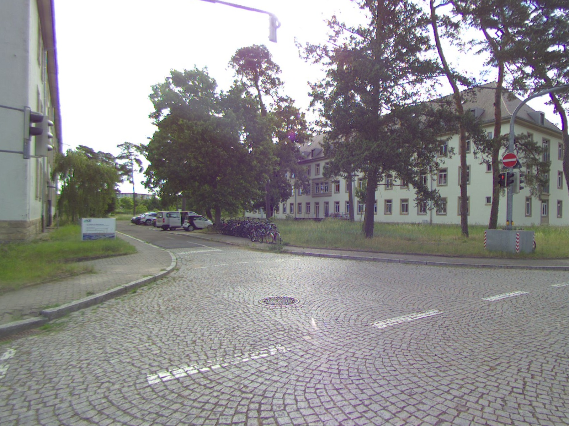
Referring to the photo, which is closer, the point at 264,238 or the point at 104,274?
the point at 104,274

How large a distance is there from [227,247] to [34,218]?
38.1ft

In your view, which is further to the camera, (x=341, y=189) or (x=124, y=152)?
(x=124, y=152)

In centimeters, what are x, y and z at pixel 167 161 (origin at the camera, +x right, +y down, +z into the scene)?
(-870, -372, 2693)

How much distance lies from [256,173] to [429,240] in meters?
15.4

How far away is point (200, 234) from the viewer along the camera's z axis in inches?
982

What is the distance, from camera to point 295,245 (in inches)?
656

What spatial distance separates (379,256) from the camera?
1298 centimetres

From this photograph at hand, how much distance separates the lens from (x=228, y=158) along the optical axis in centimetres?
2637

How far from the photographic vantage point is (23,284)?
24.0 feet

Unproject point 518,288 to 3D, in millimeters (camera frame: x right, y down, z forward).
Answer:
(4932, 1536, 7036)

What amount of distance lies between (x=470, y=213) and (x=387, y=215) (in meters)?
12.7

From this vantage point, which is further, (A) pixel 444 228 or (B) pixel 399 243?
(A) pixel 444 228

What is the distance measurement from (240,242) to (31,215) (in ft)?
33.3

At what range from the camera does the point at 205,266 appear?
35.3ft

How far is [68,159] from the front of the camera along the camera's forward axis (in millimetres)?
31518

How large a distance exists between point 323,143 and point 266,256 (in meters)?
9.39

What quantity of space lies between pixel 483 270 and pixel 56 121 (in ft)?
161

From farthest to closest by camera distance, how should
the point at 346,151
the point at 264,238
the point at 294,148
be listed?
the point at 294,148
the point at 264,238
the point at 346,151

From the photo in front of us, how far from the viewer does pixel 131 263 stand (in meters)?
11.1

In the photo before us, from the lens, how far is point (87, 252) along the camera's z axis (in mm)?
13293

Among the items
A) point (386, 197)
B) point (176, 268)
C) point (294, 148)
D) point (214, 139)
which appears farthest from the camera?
point (294, 148)

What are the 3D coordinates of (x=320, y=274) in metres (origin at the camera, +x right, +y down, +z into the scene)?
(0.94, 1.52, 8.98)
